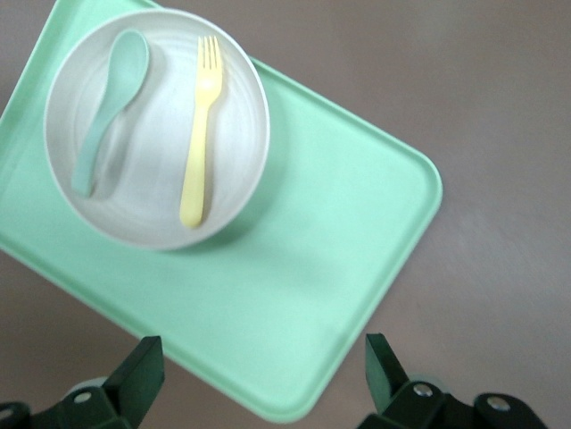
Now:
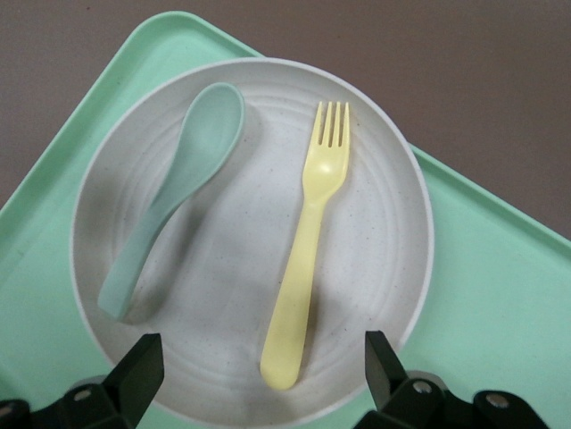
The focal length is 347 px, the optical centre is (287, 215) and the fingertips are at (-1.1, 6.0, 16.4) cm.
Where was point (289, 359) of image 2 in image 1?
[195, 209]
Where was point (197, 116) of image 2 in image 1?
[117, 55]
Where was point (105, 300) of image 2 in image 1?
[76, 183]
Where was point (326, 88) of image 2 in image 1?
[201, 28]
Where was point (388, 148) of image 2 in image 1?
[244, 67]
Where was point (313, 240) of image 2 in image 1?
[203, 134]
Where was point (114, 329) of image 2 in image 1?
[86, 204]
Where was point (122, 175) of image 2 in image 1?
[72, 102]
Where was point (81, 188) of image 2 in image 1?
[46, 114]
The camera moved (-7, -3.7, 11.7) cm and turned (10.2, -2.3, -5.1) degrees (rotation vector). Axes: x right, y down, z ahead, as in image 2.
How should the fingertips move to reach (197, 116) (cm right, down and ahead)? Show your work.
Match in image 1: (117, 55)
Lens distortion: small
Corrected for the turn = (117, 55) rotated by (-10.2, 2.3, 5.1) degrees = (155, 114)
Parallax in x = 155 − 197 = -42 px
Pixels from centre = 155 − 287 = -132 px
Depth = (focal length × move right − pixels from centre × move ahead) ÷ parallax = (347 × (-7) − (-132) × 11.7) ÷ (-42) = (-2429 − (-1544.4)) ÷ (-42) = -884.6 ÷ (-42) = 21.1 cm
Right of the camera = (x − centre x) × depth ÷ focal length = (197 − 287) × 21.1 ÷ 347 = -5.5 cm
Down from the camera = (y − centre y) × depth ÷ focal length = (116 − 215) × 21.1 ÷ 347 = -6.0 cm
Offset = (right, down, depth) − fingertips = (-5.5, -6.0, 21.1) − (-1.1, 6.0, 16.4) = (-4.4, -12.0, 4.7) cm
If I closed now, would that point be between the fingertips? no
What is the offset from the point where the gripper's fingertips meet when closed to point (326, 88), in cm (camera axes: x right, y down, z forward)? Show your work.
Match in image 1: (201, 28)
Lens distortion: small
Corrected for the turn = (201, 28) rotated by (-10.2, 2.3, 5.1) degrees = (234, 97)
Parallax in x = 234 − 326 = -92 px
Pixels from centre = 234 − 287 = -53 px
Depth = (focal length × move right − pixels from centre × move ahead) ÷ parallax = (347 × (-7) − (-53) × 11.7) ÷ (-92) = (-2429 − (-620.1)) ÷ (-92) = -1808.9 ÷ (-92) = 19.7 cm
Right of the camera = (x − centre x) × depth ÷ focal length = (326 − 287) × 19.7 ÷ 347 = 2.2 cm
Down from the camera = (y − centre y) × depth ÷ focal length = (88 − 215) × 19.7 ÷ 347 = -7.2 cm
Offset = (right, down, depth) − fingertips = (2.2, -7.2, 19.7) − (-1.1, 6.0, 16.4) = (3.3, -13.2, 3.3) cm
If I closed now, would that point be between the fingertips? no
